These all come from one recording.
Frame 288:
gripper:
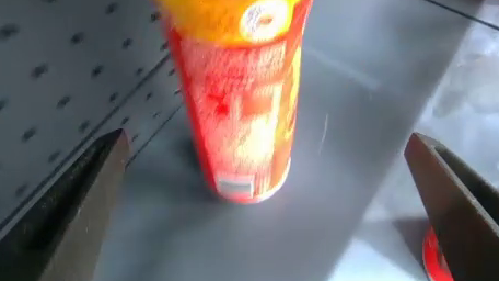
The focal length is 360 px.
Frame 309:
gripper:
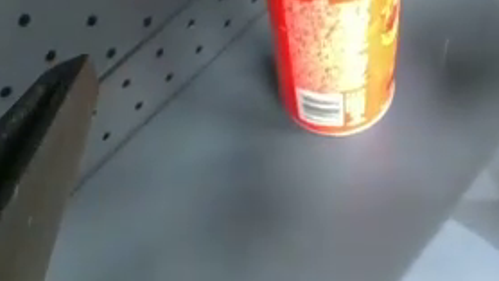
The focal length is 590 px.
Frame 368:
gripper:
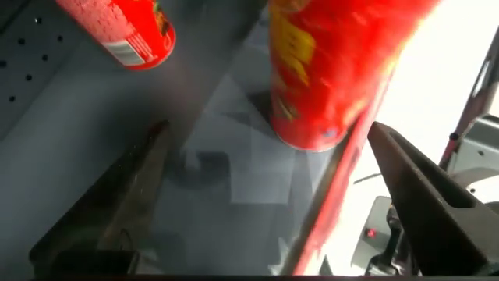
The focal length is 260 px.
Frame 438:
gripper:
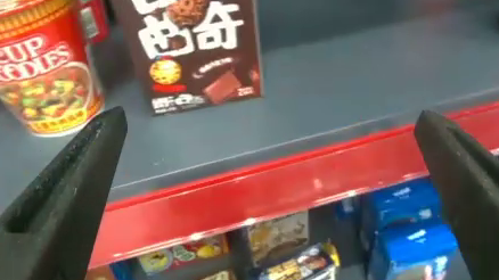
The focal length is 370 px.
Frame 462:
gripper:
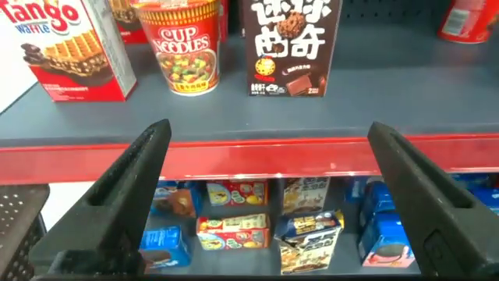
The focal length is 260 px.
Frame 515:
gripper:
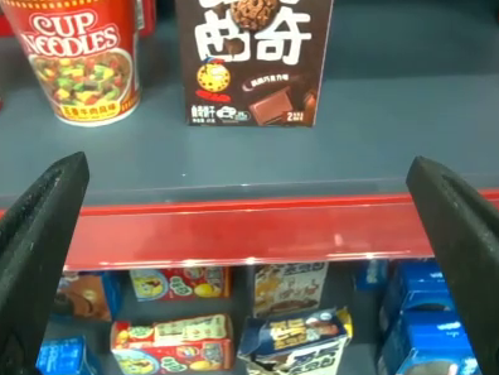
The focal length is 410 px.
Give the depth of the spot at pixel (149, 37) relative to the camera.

38.7cm.

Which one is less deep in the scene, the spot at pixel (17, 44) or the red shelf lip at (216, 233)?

The red shelf lip at (216, 233).

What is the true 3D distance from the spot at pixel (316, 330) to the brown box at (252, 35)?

32.6cm.

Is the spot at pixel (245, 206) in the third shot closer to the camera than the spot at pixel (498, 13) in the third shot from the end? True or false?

True.

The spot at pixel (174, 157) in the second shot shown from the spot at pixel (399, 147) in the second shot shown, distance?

12.4cm.

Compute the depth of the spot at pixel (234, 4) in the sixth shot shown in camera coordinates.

22.7cm.

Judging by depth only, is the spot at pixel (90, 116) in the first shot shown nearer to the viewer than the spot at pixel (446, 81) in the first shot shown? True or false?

True.

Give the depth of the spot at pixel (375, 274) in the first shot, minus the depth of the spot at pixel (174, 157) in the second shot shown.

-10.0cm.

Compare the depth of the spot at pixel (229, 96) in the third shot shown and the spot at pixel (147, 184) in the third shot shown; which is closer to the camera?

The spot at pixel (147, 184) in the third shot shown.

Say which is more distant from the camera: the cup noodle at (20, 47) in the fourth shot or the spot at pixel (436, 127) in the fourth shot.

The cup noodle at (20, 47) in the fourth shot.

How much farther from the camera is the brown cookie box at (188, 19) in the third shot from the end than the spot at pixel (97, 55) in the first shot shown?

4.4cm.

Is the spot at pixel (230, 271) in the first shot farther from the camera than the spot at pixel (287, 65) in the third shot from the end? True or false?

False.

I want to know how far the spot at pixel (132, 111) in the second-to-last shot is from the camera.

28.0cm.

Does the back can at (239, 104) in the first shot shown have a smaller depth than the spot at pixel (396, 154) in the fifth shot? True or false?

False.

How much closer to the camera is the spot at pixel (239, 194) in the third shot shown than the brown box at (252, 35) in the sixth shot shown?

3.6cm.

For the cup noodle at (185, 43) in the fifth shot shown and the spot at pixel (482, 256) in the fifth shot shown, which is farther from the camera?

The cup noodle at (185, 43) in the fifth shot shown.

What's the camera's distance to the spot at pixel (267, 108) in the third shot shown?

22.4cm.

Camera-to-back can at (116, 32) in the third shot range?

19.9cm.

